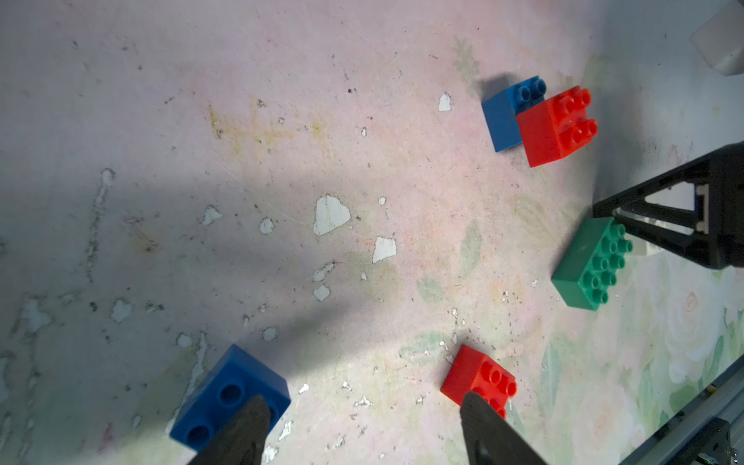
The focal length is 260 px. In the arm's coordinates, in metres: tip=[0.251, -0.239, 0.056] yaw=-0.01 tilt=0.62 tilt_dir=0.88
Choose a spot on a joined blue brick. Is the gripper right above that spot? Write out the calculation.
Joined blue brick: at (501, 121)
Going straight down, the gripper lands at: (330, 353)
Offset right in the image ≈ 0.107 m
Offset up in the image ≈ 0.124 m
Image right, in the arm's axes = (cos(yaw), sin(yaw)) = (cos(-0.01), sin(-0.01)) = (1.000, -0.010)
Image up, in the arm's axes = (-sin(yaw), cos(yaw)) = (0.010, 1.000)
Move = offset right * image right + offset up * image up = 0.107 * (1.000, -0.010) + 0.124 * (0.010, 1.000) = (0.108, 0.123) m
Goal = tip + move = (0.251, -0.239) + (0.108, 0.123) = (0.359, -0.116) m
Distance to move = sqrt(0.108^2 + 0.123^2) = 0.164 m
Lined up (within 0.02 m)? 0.164 >= 0.02, so no
